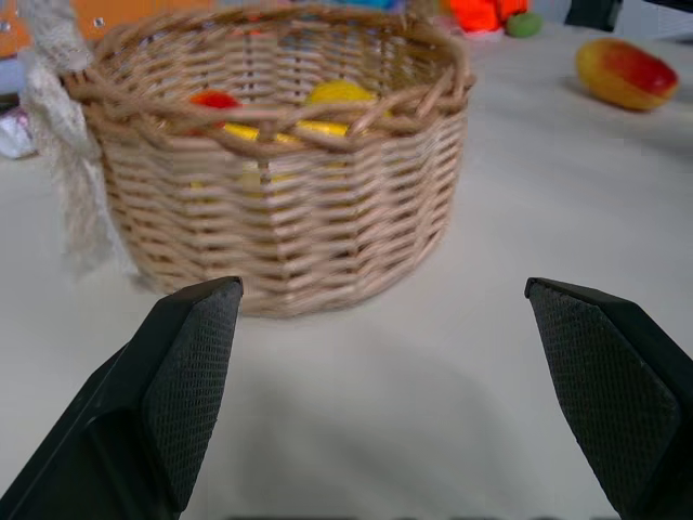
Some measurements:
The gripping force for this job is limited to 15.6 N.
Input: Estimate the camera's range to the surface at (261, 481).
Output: 14.3 cm
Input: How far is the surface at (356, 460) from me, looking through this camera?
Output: 14.8 cm
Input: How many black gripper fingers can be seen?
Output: Two
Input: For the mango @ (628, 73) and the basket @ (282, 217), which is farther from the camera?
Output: The mango
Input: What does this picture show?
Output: It shows a robot gripper's open fingers in front of a woven basket on a white surface, with a red and yellow fruit off to the right.
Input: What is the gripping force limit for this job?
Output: 15.6 N
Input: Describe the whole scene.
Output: A light brown wicker basket with red and yellow items inside stands on a white surface, with a whitish rope or cloth hanging at its left side. A yellow and red mango-like fruit lies to the right, farther back, near a small green object and something bright orange. Two dark gripper fingers reach in from the lower left and lower right.
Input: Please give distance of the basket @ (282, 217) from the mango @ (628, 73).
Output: 41.0 cm
